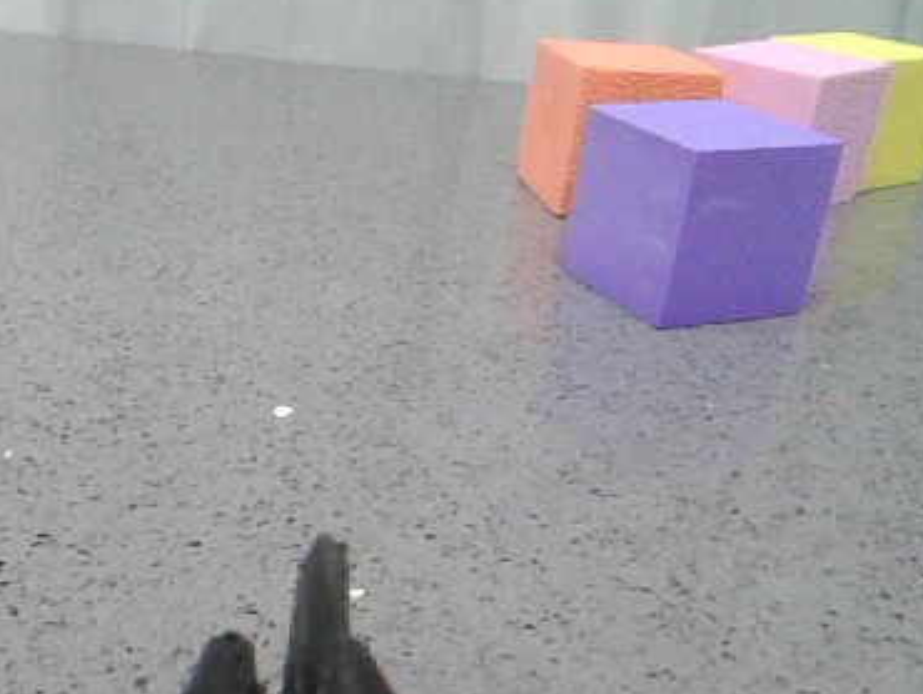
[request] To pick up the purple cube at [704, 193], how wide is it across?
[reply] 0.081 m
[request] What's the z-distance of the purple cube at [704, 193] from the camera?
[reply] 0.384 m
